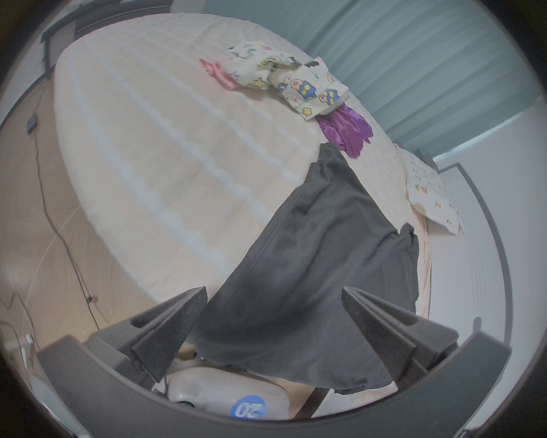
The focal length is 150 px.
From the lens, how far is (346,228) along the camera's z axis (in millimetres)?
233

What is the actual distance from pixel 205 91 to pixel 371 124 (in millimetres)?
904

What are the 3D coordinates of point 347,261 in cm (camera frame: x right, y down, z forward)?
(11.7, 6.7, 21.2)

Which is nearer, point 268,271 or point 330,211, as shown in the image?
point 268,271

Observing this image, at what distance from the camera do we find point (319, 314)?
0.166 m

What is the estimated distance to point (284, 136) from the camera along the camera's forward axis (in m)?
0.241

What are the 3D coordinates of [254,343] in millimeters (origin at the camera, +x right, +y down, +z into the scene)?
(-18, 124, 120)

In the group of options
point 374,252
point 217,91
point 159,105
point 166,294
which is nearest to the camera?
point 166,294

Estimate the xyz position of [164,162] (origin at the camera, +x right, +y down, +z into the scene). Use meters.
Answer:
(-0.121, -0.063, 0.136)

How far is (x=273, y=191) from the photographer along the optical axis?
19.6cm

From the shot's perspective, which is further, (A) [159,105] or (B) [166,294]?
(A) [159,105]

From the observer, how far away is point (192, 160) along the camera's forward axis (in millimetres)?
154

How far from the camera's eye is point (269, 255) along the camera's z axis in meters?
0.156

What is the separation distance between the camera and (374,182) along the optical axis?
382mm

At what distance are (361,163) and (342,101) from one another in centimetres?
18.2

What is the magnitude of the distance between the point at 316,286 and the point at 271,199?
126 millimetres

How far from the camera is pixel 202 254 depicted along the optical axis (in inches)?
5.23

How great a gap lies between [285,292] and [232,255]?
7.0 cm

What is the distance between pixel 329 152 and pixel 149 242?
0.974ft

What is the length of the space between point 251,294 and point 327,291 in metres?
0.107

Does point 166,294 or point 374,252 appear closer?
point 166,294

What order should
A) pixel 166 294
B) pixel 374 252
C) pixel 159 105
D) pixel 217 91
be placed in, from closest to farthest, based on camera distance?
pixel 166 294 → pixel 159 105 → pixel 217 91 → pixel 374 252

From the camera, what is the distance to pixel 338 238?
216mm
